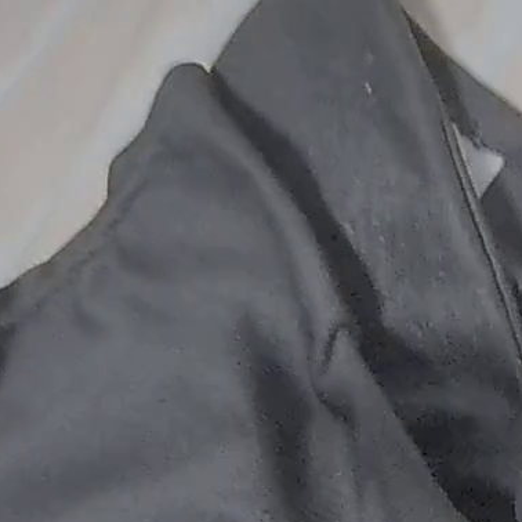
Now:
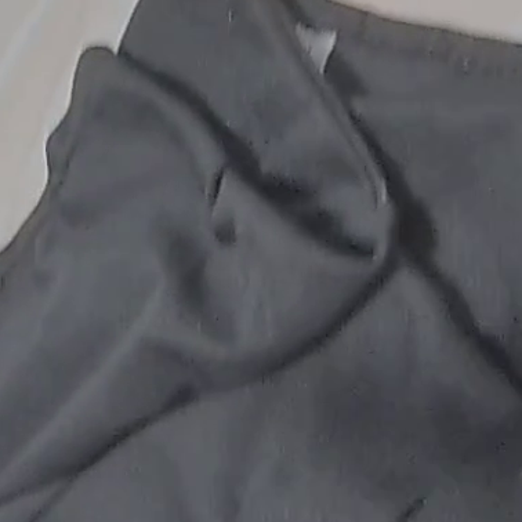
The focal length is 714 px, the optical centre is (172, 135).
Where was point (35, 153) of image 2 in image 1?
[89, 152]
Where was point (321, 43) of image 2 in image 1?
[482, 162]
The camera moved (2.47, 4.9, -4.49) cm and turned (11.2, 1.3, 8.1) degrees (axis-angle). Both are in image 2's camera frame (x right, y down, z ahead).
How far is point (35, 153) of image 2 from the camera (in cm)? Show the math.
Match in image 1: (89, 152)
Lens distortion: small
Corrected for the turn = (89, 152) rotated by (-11.2, -1.3, -8.1) degrees = (84, 307)
Shift in y = 307 - 153 = 154 px
Pixels from centre = 307 - 135 = 172 px
Depth = (focal length * move down - pixels from centre * move ahead) / shift = (714 * 4.9 - 172 * (-4.49)) / 154 = (3498.6 - (-772.28)) / 154 = 4270.88 / 154 = 27.7 cm
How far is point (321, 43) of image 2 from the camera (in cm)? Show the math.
Match in image 1: (482, 162)
Lens distortion: too large to triangulate
Depth: about 19.0 cm
